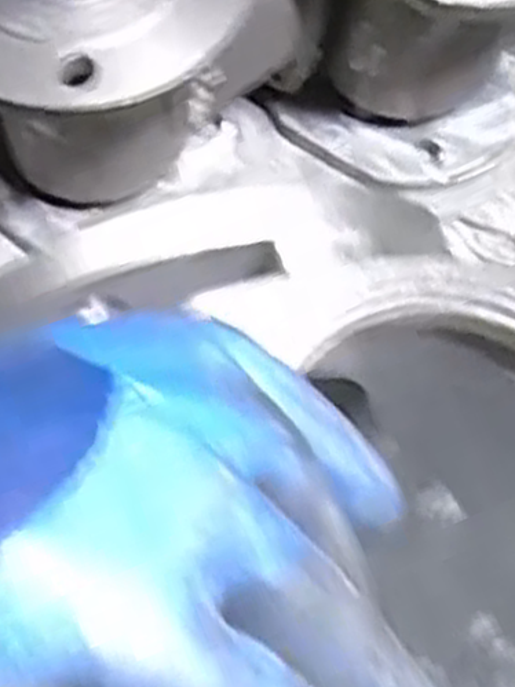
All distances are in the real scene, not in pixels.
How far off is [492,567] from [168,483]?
19.6 centimetres

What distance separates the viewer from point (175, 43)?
1.656 feet

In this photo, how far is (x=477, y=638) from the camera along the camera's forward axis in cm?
34.2

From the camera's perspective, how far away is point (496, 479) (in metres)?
0.339

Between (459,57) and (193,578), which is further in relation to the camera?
(459,57)

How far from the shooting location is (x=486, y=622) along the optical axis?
34.0 cm

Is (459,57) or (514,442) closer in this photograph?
(514,442)

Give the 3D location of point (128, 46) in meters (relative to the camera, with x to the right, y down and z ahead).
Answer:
(-0.059, -0.136, 0.499)

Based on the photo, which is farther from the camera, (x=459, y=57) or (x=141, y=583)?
(x=459, y=57)

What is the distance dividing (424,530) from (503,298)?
9.7 cm

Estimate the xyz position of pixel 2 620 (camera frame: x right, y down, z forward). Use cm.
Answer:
(-3.6, 3.9, 15.4)

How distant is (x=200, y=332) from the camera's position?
21.0 centimetres

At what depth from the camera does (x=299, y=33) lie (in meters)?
0.615

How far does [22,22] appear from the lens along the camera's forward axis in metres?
0.494

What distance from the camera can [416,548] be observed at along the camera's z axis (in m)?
0.354

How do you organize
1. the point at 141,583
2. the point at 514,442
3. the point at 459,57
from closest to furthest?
the point at 141,583 → the point at 514,442 → the point at 459,57

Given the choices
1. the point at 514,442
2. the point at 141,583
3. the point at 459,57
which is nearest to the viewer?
the point at 141,583

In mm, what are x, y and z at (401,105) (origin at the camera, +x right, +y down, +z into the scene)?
(88, -147, 685)

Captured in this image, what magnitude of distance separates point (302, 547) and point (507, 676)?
16.9 centimetres

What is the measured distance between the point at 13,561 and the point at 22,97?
370 mm

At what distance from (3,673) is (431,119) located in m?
0.587

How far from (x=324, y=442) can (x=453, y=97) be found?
510 millimetres

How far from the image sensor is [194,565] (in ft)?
0.553
